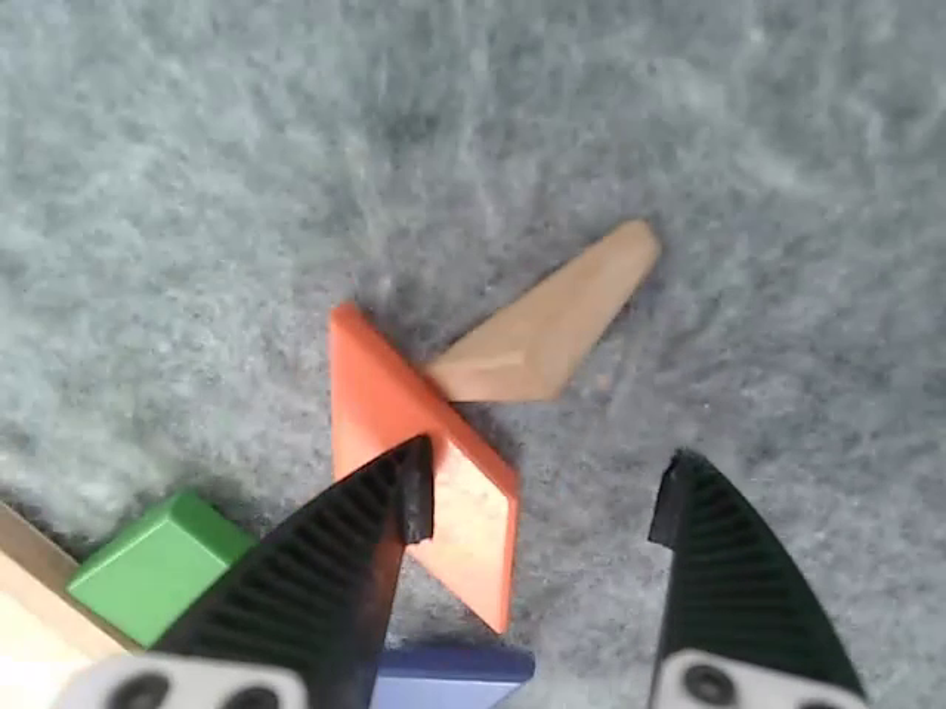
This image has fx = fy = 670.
How much length does the tan triangle at pixel x=521, y=355 have? In centimeters, please. Just the number. 4.0
What is the depth value of the orange parallelogram at pixel x=386, y=405? In centimeters, please. Just the number. 11.6
